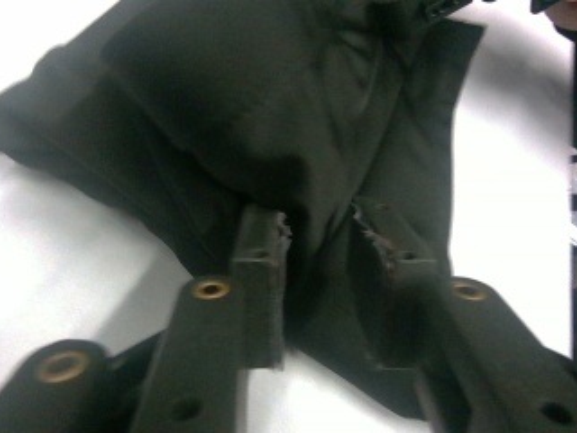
Measured from the camera, the cloth at (258, 109) is 4.0 inches away.
Measured from the camera, point (478, 294) is 2.8 inches away.
Measured from the camera, point (146, 300) is 4.6 inches away.
Measured from the camera, point (437, 172) is 7.4 inches away.
Measured from the camera, point (125, 73) is 3.7 inches away.
